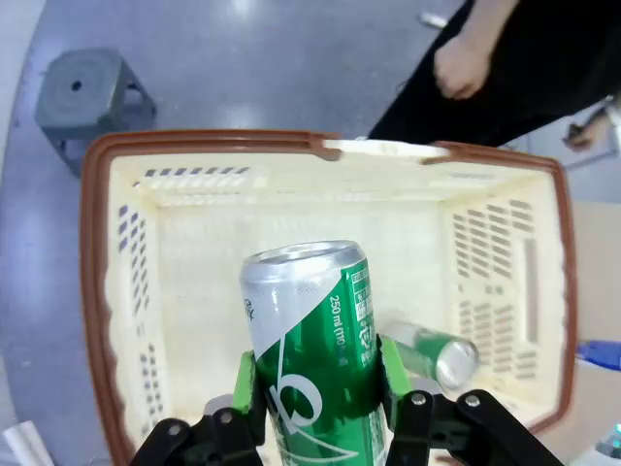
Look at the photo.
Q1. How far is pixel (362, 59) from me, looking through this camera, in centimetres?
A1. about 145.9 cm

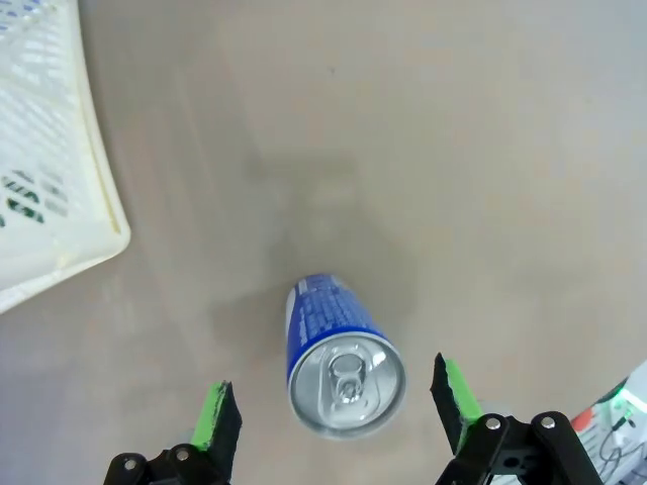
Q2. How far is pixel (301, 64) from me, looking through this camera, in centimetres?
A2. about 25.3 cm

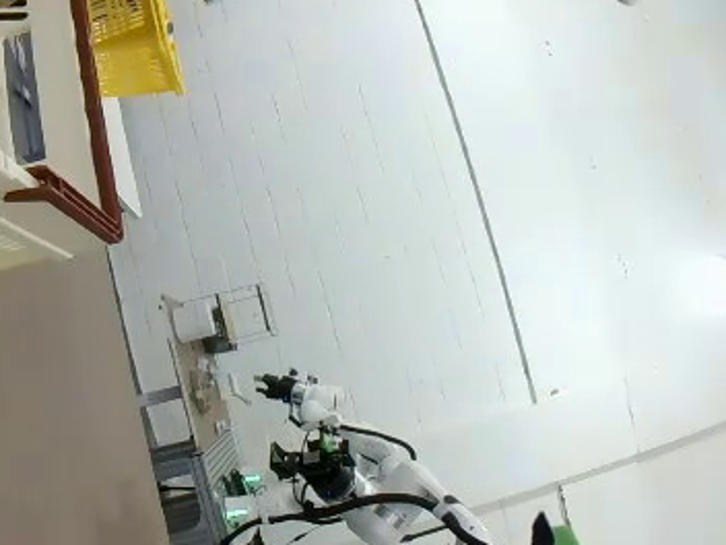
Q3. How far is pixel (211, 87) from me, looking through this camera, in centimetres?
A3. about 440.9 cm

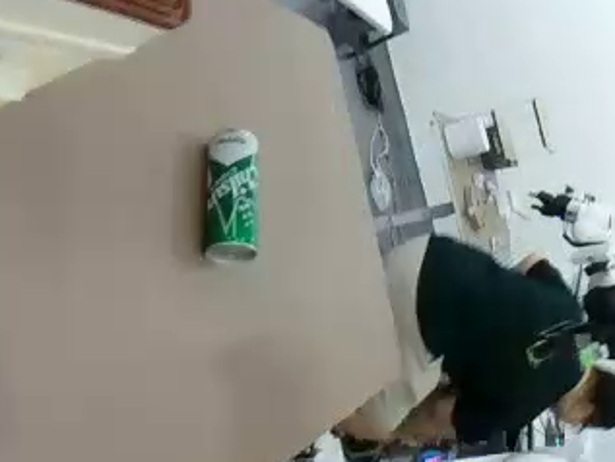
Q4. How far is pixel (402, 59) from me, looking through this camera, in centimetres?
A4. about 434.4 cm

